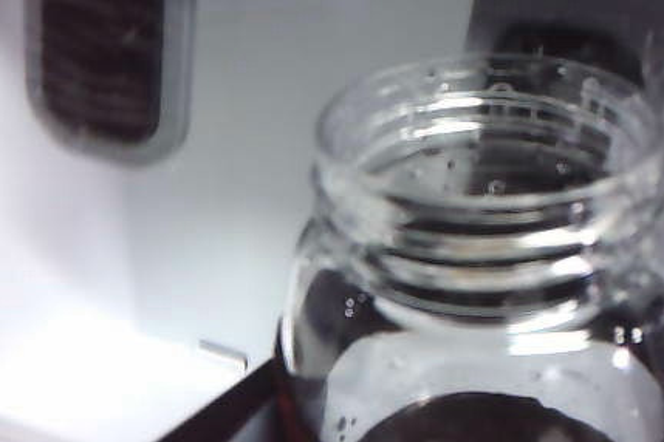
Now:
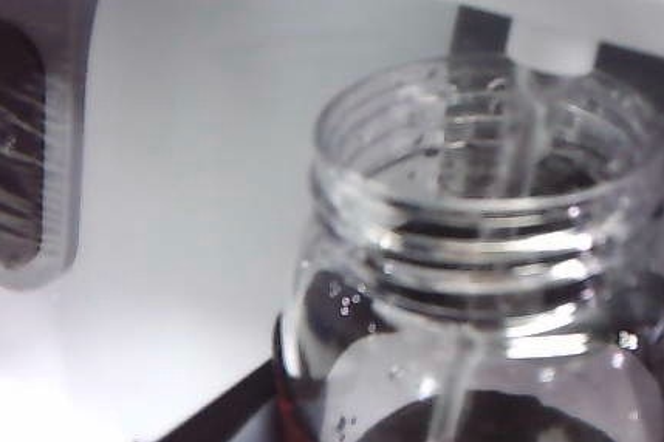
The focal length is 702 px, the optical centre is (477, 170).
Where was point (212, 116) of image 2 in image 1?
[306, 1]
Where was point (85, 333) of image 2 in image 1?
[167, 233]
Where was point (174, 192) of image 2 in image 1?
[266, 78]
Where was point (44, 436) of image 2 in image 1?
[123, 341]
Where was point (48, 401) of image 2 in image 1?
[127, 307]
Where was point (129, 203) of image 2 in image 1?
[223, 93]
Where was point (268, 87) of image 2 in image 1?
out of view
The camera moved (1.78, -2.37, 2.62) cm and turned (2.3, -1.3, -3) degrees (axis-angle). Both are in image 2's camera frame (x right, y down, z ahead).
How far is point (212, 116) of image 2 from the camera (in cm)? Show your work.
In image 1: (306, 1)
Lens distortion: small
With the camera's turn undone = (306, 1) rotated by (-2.3, 1.3, 3) degrees = (332, 23)
Parallax in x = 332 - 212 = 120 px
Pixels from centre = 332 - 477 = -145 px
Depth = (focal length · move right - pixels from centre · move ahead) / parallax = (702 · 1.78 - (-145) · 2.62) / 120 = (1249.56 - (-379.9)) / 120 = 1629.46 / 120 = 13.6 cm
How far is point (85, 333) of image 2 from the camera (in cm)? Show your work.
In image 1: (167, 233)
Lens distortion: small
With the camera's turn undone = (167, 233) rotated by (-2.3, 1.3, 3) degrees = (181, 245)
Parallax in x = 181 - 85 = 96 px
Pixels from centre = 181 - 477 = -296 px
Depth = (focal length · move right - pixels from centre · move ahead) / parallax = (702 · 1.78 - (-296) · 2.62) / 96 = (1249.56 - (-775.52)) / 96 = 2025.08 / 96 = 21.1 cm
